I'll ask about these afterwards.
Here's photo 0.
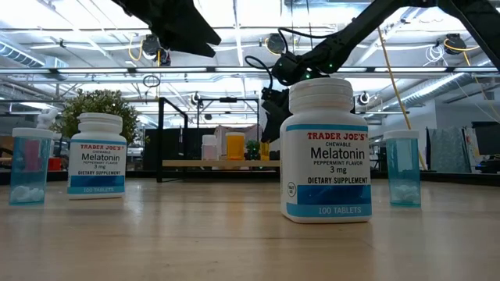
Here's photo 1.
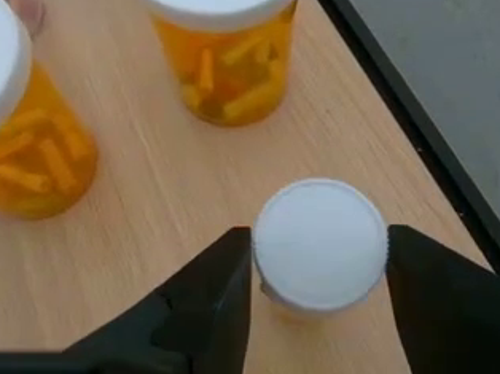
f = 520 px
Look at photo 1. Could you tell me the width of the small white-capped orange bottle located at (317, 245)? approximately 2.5 centimetres
